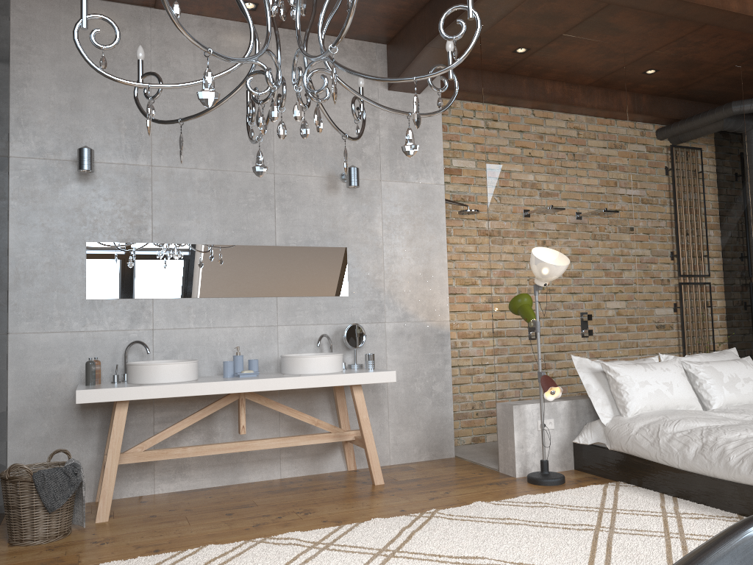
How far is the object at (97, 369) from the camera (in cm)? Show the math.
Edges: (96, 357), (98, 385)
Actual size ≈ 17.2 cm
Size in pixels = √((98 − 96)² + (385 − 357)²) = 28 px
Focal length ≈ 650 px
Depth = focal length × actual size ÷ size in pixels = 650 × 17.2 ÷ 28 = 399.3 cm
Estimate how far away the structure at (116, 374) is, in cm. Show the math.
Edges: (144, 342), (111, 382)
Actual size ≈ 34.1 cm
Size in pixels = √((144 − 111)² + (382 − 342)²) = 52 px
Depth = focal length × actual size ÷ size in pixels = 650 × 34.1 ÷ 52 = 426.2 cm
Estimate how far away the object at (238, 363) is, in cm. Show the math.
Edges: (238, 346), (238, 376)
Actual size ≈ 20.7 cm
Size in pixels = 376 − 346 = 30 px
Depth = focal length × actual size ÷ size in pixels = 650 × 20.7 ÷ 30 = 448.5 cm
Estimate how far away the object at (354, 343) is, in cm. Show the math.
Edges: (355, 323), (355, 369)
Actual size ≈ 35.1 cm
Size in pixels = 369 − 323 = 46 px
Depth = focal length × actual size ÷ size in pixels = 650 × 35.1 ÷ 46 = 496.0 cm
